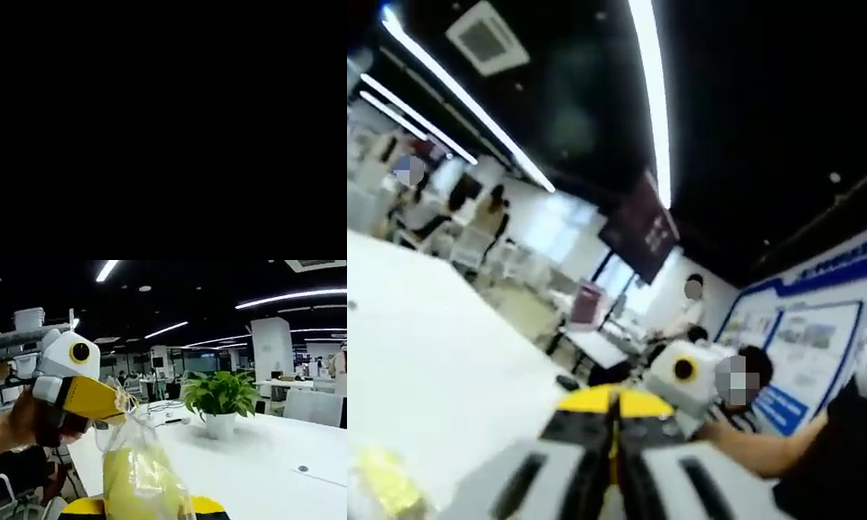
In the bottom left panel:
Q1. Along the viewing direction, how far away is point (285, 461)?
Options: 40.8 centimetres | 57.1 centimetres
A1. 57.1 centimetres

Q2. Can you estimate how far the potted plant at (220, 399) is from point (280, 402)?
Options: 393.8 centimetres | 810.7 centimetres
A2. 393.8 centimetres

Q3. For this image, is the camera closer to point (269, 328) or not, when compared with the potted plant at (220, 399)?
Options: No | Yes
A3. No

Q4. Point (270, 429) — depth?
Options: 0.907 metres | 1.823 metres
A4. 0.907 metres

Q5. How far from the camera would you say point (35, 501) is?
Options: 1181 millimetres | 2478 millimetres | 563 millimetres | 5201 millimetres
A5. 1181 millimetres

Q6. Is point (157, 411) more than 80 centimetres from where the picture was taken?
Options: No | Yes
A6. Yes

